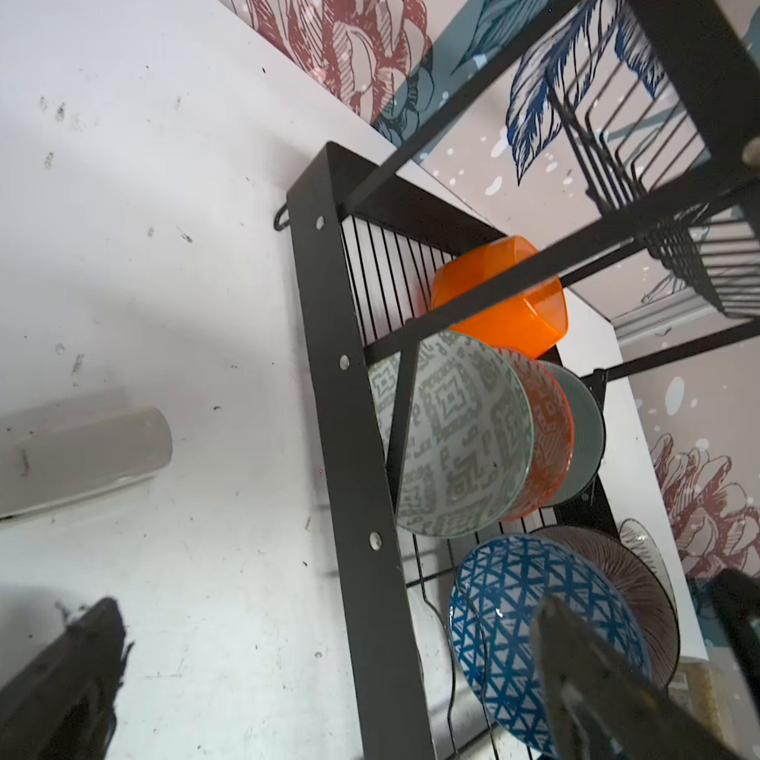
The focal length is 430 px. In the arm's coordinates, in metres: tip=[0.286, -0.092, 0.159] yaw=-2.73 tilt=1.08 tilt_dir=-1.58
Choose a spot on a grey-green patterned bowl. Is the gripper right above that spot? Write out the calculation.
Grey-green patterned bowl: at (469, 447)
Where the gripper would land: (129, 612)
Offset right in the picture ≈ 0.171 m
Offset up in the picture ≈ 0.086 m
Picture right, in the arm's axes = (cos(yaw), sin(yaw)) = (cos(-2.73), sin(-2.73)) = (-0.916, -0.400)
Picture up, in the arm's axes = (-sin(yaw), cos(yaw)) = (0.400, -0.916)
Move = offset right × picture right + offset up × picture up = 0.171 × (-0.916, -0.400) + 0.086 × (0.400, -0.916) = (-0.122, -0.147) m
Goal = tip + move = (0.286, -0.092) + (-0.122, -0.147) = (0.164, -0.239) m
Distance to move = √((-0.122)² + (-0.147)²) = 0.191 m
Lined up (within 0.02 m)? 0.191 ≥ 0.02, so no
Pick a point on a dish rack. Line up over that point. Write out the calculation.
Dish rack: at (714, 188)
Where the gripper would land: (129, 612)
Offset right in the picture ≈ 0.091 m
Offset up in the picture ≈ 0.111 m
Picture right, in the arm's axes = (cos(yaw), sin(yaw)) = (cos(-2.73), sin(-2.73)) = (-0.916, -0.400)
Picture up, in the arm's axes = (-sin(yaw), cos(yaw)) = (0.400, -0.916)
Move = offset right × picture right + offset up × picture up = 0.091 × (-0.916, -0.400) + 0.111 × (0.400, -0.916) = (-0.039, -0.138) m
Goal = tip + move = (0.286, -0.092) + (-0.039, -0.138) = (0.247, -0.230) m
Distance to move = √((-0.039)² + (-0.138)²) = 0.143 m
Lined up already (within 0.02 m)? 0.143 ≥ 0.02, so no
